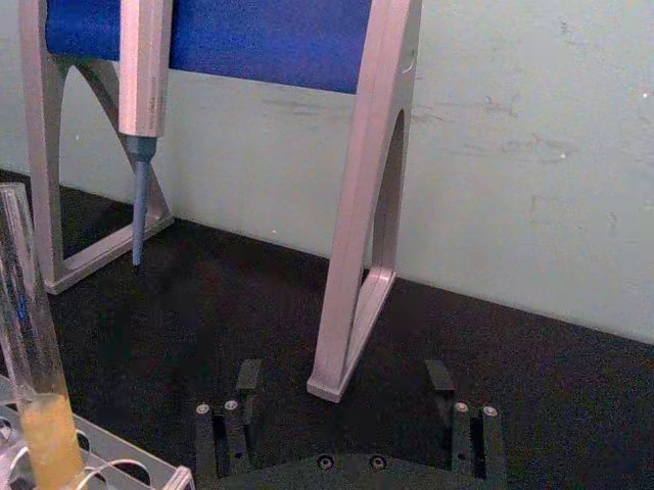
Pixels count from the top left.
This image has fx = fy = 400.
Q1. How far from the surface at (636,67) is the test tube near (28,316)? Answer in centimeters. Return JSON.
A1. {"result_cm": 38.7}

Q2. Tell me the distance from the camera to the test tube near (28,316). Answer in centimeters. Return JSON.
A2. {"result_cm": 15.4}

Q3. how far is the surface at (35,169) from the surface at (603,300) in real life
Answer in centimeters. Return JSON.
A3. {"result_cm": 50.9}

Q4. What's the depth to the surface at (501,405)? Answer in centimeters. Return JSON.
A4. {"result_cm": 29.4}

